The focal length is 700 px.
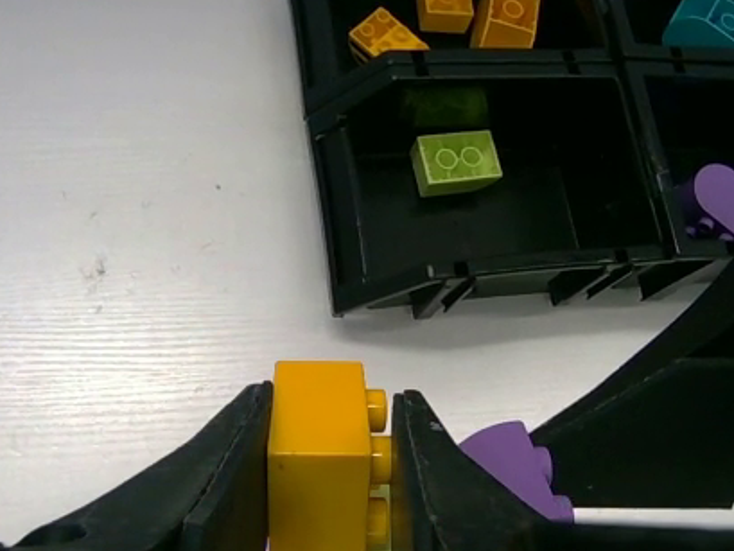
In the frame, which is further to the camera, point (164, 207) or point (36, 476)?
point (164, 207)

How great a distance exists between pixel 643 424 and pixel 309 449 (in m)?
0.086

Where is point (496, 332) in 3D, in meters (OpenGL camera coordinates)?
(0.077, -0.035, -0.419)

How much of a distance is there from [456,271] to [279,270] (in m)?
0.112

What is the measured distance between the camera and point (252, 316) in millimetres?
394

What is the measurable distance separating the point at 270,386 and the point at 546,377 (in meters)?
0.304

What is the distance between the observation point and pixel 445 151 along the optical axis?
1.404 ft

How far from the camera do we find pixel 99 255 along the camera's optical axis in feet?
1.277

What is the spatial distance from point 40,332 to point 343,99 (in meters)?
0.206

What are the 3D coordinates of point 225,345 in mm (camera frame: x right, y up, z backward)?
(-78, -39, -385)

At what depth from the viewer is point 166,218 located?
404 millimetres

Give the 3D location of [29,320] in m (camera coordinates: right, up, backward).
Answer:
(-0.180, -0.024, -0.369)

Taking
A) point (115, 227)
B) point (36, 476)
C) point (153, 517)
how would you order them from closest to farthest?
1. point (153, 517)
2. point (36, 476)
3. point (115, 227)

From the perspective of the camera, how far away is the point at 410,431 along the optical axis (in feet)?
0.375

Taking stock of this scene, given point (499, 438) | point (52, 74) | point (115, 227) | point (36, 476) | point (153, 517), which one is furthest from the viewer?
point (52, 74)

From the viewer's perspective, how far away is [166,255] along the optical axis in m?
0.397

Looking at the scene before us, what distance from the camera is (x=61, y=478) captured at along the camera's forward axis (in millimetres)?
345

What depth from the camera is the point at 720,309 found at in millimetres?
153

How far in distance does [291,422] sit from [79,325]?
28.3cm

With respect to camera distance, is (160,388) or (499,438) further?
(160,388)

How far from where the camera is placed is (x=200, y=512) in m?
0.081

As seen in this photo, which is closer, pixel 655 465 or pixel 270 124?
pixel 655 465

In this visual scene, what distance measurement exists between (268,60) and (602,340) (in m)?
0.273
